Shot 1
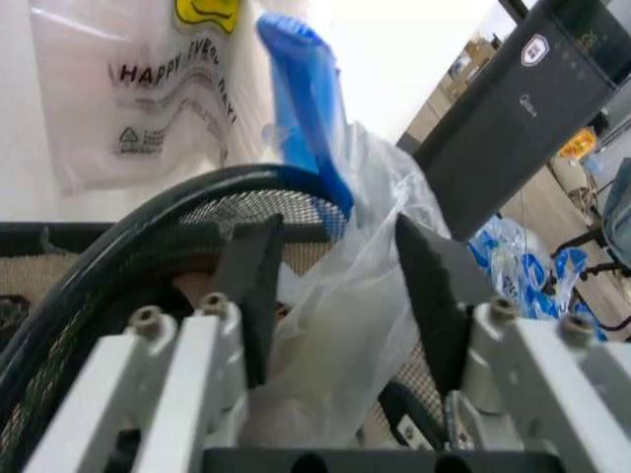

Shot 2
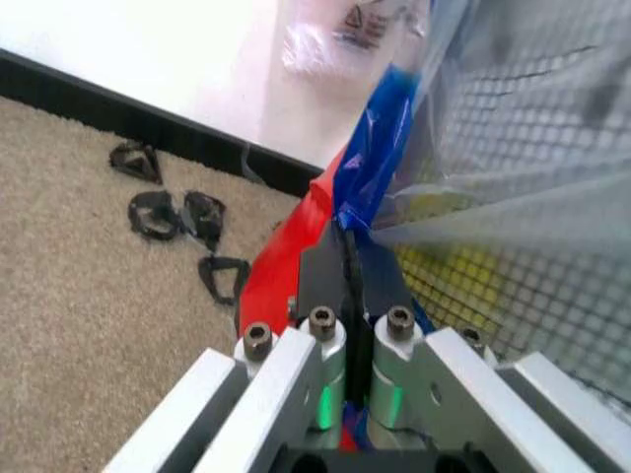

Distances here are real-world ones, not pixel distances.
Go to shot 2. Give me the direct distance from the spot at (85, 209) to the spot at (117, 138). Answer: 101 millimeters
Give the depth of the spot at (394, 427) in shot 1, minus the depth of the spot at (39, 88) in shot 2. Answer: -178 millimeters
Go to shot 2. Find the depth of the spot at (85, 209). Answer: 366 millimeters
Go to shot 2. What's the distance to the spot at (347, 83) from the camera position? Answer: 369 millimeters
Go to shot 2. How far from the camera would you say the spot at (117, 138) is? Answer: 432 millimeters
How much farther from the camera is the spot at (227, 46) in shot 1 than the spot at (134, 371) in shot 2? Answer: 47 millimeters
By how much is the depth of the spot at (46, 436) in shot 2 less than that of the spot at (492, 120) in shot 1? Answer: 421 millimeters
